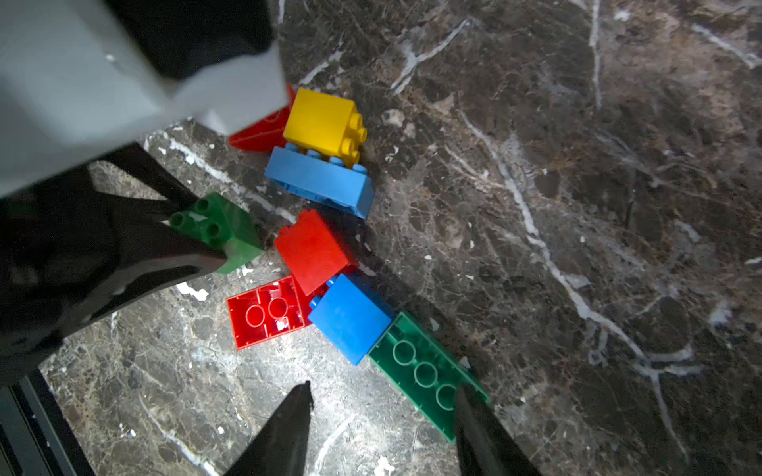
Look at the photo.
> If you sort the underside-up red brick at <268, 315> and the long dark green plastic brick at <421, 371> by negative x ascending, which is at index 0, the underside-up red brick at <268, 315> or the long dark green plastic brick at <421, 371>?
the long dark green plastic brick
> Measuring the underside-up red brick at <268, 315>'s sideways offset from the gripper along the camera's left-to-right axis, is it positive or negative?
negative
